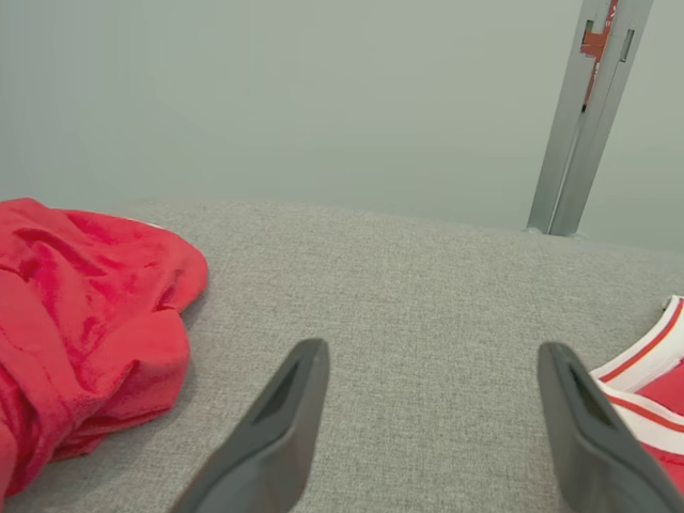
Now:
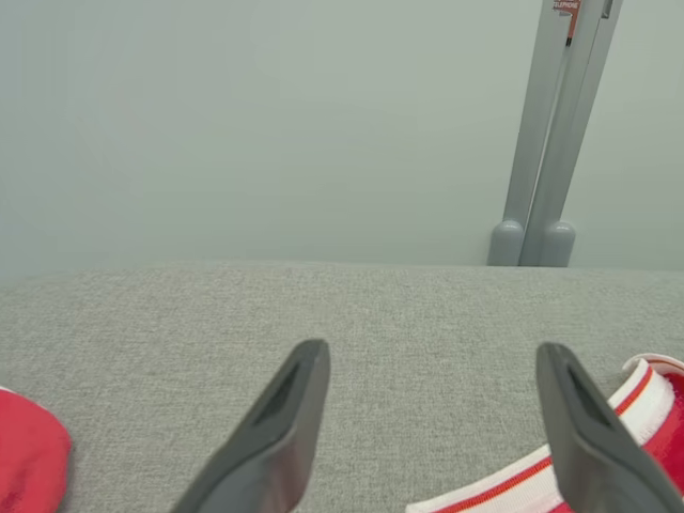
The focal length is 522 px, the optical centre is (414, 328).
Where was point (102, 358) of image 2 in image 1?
[222, 234]
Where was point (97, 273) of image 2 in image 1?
[211, 196]
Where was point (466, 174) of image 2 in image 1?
[498, 183]
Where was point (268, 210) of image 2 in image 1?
[329, 198]
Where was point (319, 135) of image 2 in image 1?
[380, 137]
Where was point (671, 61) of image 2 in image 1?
[677, 101]
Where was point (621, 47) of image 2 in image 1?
[635, 86]
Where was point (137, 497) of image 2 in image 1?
[252, 299]
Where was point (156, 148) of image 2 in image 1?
[247, 136]
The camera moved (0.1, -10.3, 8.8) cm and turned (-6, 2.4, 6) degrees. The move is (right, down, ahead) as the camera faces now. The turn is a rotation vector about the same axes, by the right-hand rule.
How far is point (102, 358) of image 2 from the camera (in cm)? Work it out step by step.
In image 1: (222, 234)
Lens distortion: small
Without the rotation = (222, 234) rotated by (6, -2.4, -6) degrees = (180, 197)
Disparity in y = 197 − 358 = -161 px
Pixels from centre = 197 − 328 = -131 px
Depth = (focal length × move down − pixels from centre × move ahead) ÷ disparity = (522 × (-10.3) − (-131) × 8.8) ÷ (-161) = (-5376.6 − (-1152.8)) ÷ (-161) = -4223.8 ÷ (-161) = 26.2 cm
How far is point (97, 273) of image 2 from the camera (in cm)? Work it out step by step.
In image 1: (211, 196)
Lens distortion: small
Without the rotation = (211, 196) rotated by (6, -2.4, -6) degrees = (162, 158)
Disparity in y = 158 − 273 = -115 px
Pixels from centre = 158 − 328 = -170 px
Depth = (focal length × move down − pixels from centre × move ahead) ÷ disparity = (522 × (-10.3) − (-170) × 8.8) ÷ (-115) = (-5376.6 − (-1496)) ÷ (-115) = -3880.6 ÷ (-115) = 33.7 cm
